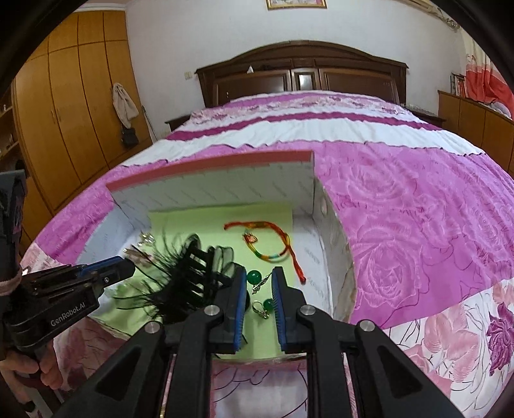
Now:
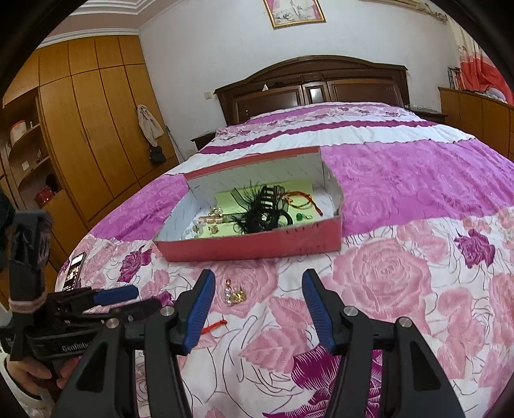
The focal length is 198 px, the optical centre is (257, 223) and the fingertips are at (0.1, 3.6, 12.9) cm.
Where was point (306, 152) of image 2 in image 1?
[287, 160]
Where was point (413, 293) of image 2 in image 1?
out of view
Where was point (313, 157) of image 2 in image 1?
[300, 169]
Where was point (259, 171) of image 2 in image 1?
[206, 185]
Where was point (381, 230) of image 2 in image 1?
[403, 330]
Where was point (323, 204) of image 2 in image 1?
[308, 257]
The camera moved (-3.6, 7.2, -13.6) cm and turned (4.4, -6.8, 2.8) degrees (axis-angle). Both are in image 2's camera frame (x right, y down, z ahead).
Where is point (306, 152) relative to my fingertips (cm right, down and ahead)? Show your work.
Match in image 1: (287, 160)
Lens distortion: too large to triangulate
Depth ≈ 30.5 cm
Right of the camera ≈ 8.0 cm
Down from the camera ≈ -11.7 cm
From the fingertips = (right, down, depth) − fingertips = (8.0, -11.7, 30.5) − (0.1, 3.6, 12.9) = (7.9, -15.3, 17.6) cm
If I closed now, would that point be between the fingertips? no
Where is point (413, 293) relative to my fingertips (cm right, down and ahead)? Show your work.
Match in image 1: out of view, so can't triangulate
Depth ≈ 13.9 cm
Right of the camera ≈ 15.2 cm
Down from the camera ≈ 6.8 cm
From the fingertips = (right, down, depth) − fingertips = (15.2, 6.8, 13.9) − (0.1, 3.6, 12.9) = (15.1, 3.2, 1.0) cm
If I closed now, would that point be between the fingertips? no
